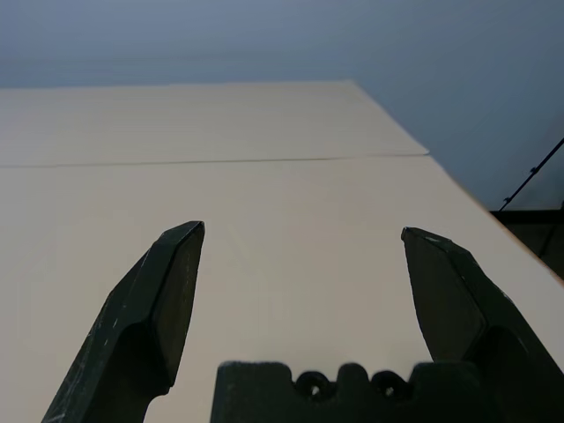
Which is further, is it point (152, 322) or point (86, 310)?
point (86, 310)

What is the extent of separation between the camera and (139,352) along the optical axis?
0.243 ft

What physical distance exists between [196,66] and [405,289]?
2.419ft

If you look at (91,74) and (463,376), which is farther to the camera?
(91,74)

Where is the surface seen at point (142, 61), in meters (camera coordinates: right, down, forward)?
(-0.306, -0.340, 0.780)

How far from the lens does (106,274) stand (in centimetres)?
28.7

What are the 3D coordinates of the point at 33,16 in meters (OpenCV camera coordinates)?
(-0.501, -0.402, 0.708)

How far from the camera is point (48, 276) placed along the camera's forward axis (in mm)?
290

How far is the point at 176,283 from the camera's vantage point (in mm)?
90

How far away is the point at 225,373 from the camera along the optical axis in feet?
0.20

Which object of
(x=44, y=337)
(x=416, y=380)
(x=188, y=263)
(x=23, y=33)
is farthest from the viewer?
(x=23, y=33)

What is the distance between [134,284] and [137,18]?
0.82m

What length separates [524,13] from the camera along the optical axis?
2.756 ft

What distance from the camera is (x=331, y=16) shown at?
2.564 feet

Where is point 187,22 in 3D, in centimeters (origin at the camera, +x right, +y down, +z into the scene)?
(-19.6, -41.2, 75.0)

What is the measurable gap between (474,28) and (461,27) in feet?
0.12

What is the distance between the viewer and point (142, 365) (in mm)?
76

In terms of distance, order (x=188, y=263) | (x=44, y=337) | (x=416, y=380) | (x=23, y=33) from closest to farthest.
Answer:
(x=416, y=380) < (x=188, y=263) < (x=44, y=337) < (x=23, y=33)

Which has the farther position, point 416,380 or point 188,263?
point 188,263

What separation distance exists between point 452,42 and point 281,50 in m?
0.43

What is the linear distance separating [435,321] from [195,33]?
0.82 meters

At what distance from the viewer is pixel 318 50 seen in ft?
2.69

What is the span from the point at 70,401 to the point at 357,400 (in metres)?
0.05
